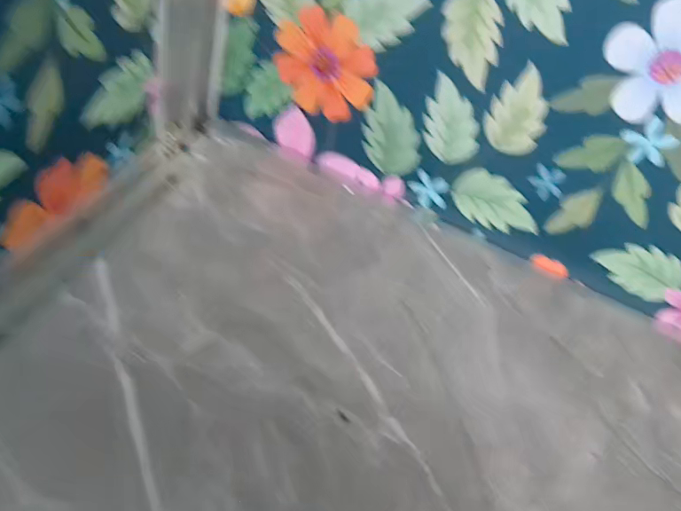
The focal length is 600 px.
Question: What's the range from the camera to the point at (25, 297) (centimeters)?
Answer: Approx. 37.5 cm.

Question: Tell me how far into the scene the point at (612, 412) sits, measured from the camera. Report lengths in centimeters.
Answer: Approx. 40.0 cm.

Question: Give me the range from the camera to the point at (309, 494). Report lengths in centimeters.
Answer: Approx. 32.2 cm.

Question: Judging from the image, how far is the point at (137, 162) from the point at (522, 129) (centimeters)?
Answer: Approx. 31.5 cm.

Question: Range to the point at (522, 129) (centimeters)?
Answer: Approx. 46.5 cm.

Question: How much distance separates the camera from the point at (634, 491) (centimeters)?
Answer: Approx. 35.8 cm.

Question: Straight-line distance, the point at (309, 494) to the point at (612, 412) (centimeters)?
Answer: Approx. 22.1 cm.

